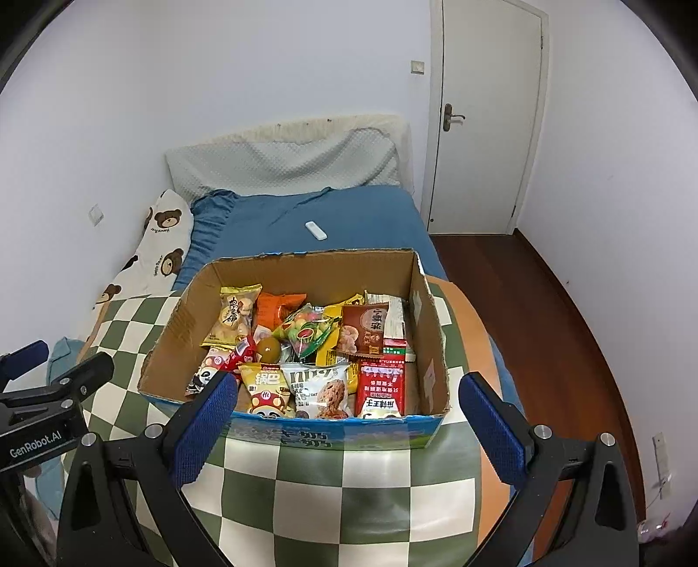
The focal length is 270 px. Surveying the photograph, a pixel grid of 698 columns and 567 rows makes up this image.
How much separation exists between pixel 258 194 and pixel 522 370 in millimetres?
1812

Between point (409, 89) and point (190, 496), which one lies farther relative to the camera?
point (409, 89)

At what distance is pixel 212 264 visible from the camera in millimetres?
404

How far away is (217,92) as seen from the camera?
1.10m

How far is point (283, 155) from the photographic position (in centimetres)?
139.7

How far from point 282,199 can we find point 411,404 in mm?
1417

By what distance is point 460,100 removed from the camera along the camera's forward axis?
1232mm

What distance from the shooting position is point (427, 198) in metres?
1.75

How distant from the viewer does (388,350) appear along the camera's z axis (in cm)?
33.4

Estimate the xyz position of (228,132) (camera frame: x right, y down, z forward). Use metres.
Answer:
(-0.716, -0.969, 1.299)

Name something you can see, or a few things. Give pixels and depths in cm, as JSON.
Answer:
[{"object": "yellow mushroom-print bag", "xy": [266, 387], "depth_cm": 29.6}, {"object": "cardboard box", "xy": [430, 344], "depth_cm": 29.1}, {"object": "white remote", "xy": [316, 229], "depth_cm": 125.7}, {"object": "flat red packet", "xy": [381, 385], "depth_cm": 30.7}, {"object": "cookie bag", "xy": [320, 385], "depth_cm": 28.8}]

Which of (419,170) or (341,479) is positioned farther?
(419,170)

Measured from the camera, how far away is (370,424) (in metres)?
0.20

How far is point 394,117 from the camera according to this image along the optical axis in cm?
131.1

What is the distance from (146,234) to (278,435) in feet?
4.51

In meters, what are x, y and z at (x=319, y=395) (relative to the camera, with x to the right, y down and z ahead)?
(-0.031, 0.111, 0.283)

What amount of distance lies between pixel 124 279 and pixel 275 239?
0.78 metres

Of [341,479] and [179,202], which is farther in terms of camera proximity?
[179,202]
